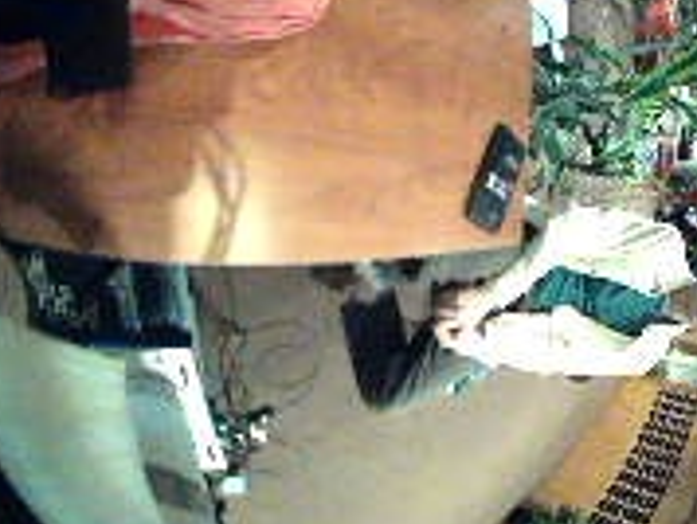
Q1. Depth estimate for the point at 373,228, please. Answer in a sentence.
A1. That's 32.1cm.

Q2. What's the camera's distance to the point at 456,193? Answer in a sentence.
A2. It's roughly 35.6cm from the lens.

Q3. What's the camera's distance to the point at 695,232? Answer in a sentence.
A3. The depth is 253.5cm.

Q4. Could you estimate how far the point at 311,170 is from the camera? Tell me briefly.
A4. Approximately 27.8cm.

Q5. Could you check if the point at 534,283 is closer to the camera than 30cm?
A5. no

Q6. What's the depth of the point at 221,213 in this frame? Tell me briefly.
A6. 25.9cm, roughly.

